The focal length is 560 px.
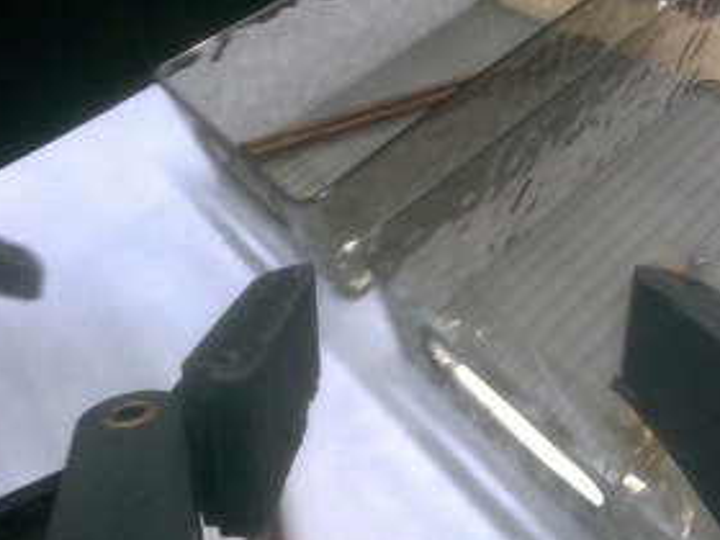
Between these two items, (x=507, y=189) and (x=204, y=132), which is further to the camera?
(x=204, y=132)

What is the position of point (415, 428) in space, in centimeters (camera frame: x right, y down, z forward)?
(2.5, 6.9, 24.2)

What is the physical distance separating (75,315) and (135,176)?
0.109 metres

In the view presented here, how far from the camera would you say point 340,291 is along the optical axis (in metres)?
0.293

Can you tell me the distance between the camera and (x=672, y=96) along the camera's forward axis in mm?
311

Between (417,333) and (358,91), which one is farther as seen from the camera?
(358,91)

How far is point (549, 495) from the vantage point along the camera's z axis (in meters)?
0.211

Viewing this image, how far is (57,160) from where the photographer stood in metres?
0.423

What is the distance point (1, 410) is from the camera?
0.304m

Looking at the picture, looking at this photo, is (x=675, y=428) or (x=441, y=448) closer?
(x=675, y=428)

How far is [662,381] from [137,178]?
1.223ft

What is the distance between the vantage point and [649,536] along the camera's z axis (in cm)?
15.0

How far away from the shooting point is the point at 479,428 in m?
0.233

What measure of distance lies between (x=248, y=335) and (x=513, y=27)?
398 mm

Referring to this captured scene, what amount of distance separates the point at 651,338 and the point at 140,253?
12.48 inches

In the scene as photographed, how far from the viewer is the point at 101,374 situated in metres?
0.301

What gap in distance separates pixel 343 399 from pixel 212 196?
0.171m

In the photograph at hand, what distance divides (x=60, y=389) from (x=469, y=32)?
0.350 metres

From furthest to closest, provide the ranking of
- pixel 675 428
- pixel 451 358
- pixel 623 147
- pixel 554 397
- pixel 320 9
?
pixel 320 9, pixel 623 147, pixel 554 397, pixel 451 358, pixel 675 428

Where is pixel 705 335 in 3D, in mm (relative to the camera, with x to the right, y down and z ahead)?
(48, 9, 73)

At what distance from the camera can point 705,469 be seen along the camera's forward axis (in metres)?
0.074

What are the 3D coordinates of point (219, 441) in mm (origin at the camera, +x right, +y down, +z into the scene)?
(-16, 20, 68)

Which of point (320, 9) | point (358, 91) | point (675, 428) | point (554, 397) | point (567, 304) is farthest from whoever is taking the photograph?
point (358, 91)
